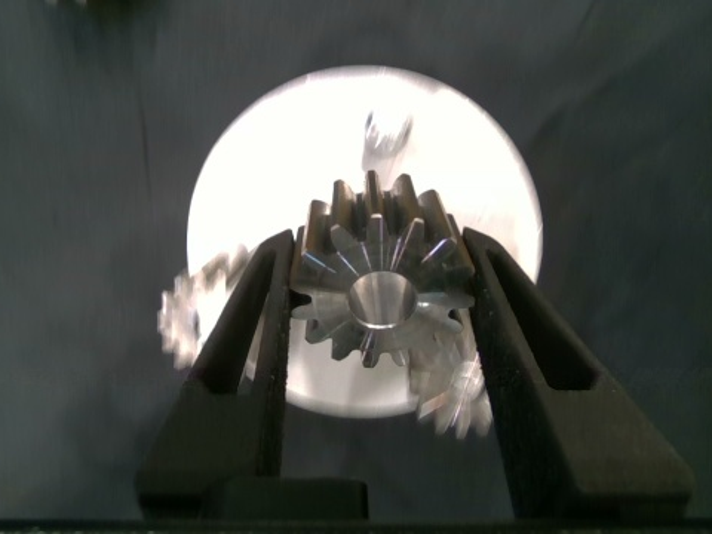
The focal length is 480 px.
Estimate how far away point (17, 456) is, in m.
0.249
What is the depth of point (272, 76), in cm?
17.6
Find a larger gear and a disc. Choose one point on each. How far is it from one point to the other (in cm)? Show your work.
Larger gear: pixel (381, 266), depth: about 10.5 cm
Disc: pixel (300, 143), depth: about 17.9 cm
Gap across the image: about 5.1 cm
Depth gap = 17.9 - 10.5 = 7.4 cm
Straight-line distance = sqrt(gap across the image^2 + depth gap^2) = sqrt(5.1^2 + 7.4^2) = 9.0 cm
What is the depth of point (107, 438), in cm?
23.9
